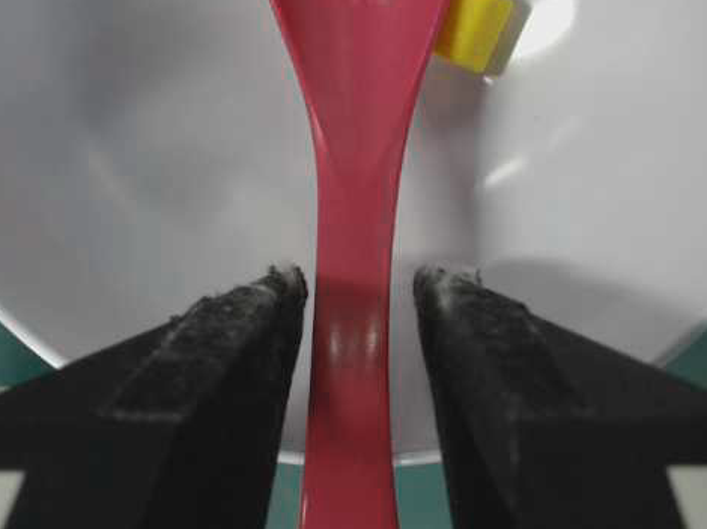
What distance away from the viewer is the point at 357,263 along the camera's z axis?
0.169 m

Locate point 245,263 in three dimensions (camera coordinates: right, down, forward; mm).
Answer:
(-21, 0, 196)

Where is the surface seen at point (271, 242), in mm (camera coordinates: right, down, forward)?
(-17, -4, 199)

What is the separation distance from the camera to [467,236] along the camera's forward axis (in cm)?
19.2

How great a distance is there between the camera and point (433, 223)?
0.196 meters

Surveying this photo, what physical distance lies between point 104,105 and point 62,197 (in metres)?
0.023

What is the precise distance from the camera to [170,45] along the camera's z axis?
0.201 m

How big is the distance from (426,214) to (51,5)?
8.3cm

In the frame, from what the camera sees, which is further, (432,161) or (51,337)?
(432,161)

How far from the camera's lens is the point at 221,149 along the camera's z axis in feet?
0.668

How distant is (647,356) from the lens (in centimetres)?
15.5

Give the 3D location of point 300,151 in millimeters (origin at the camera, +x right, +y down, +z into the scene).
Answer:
(-11, -24, 205)

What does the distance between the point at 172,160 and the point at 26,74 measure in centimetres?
3.2

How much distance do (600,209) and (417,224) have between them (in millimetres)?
38

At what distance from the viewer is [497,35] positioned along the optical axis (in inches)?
7.41

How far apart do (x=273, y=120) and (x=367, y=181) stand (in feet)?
0.133

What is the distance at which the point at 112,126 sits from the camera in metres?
0.196

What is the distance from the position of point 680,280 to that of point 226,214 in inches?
3.58

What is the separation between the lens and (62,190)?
0.608ft
